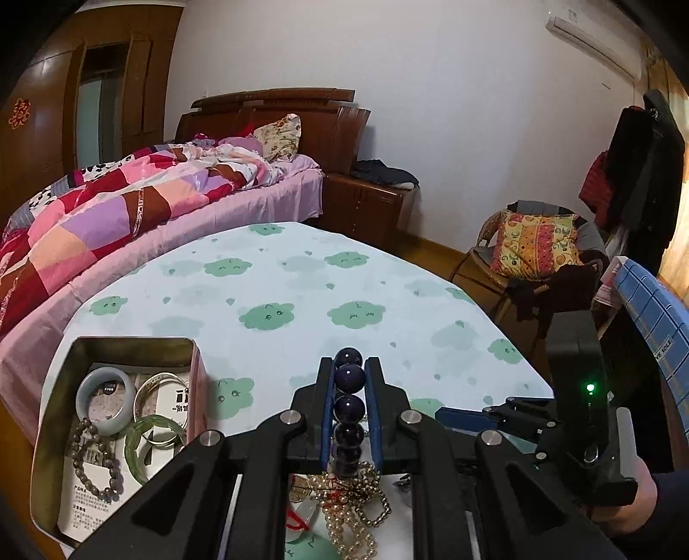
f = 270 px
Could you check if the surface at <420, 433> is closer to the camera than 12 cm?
yes
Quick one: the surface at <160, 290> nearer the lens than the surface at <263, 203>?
yes
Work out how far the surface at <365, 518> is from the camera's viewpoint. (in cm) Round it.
The surface at <365, 518> sits about 14 cm away.
